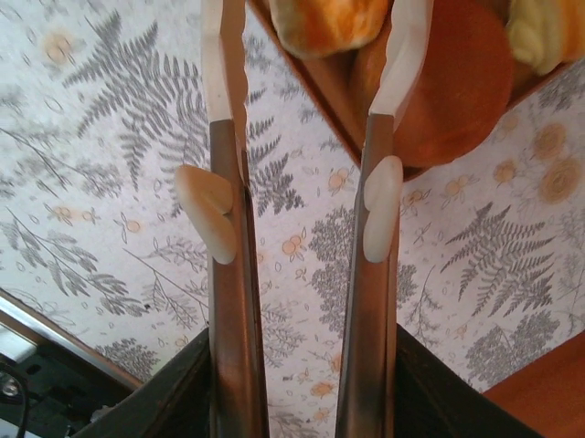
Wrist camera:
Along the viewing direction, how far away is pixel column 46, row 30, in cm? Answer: 18.0 cm.
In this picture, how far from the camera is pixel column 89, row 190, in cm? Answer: 21.9 cm.
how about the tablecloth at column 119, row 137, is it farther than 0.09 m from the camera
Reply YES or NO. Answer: YES.
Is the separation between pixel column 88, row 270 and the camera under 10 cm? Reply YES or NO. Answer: NO.
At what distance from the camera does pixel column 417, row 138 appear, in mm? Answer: 197 mm.
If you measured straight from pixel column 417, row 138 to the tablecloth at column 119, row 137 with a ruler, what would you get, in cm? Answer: 17.2 cm.
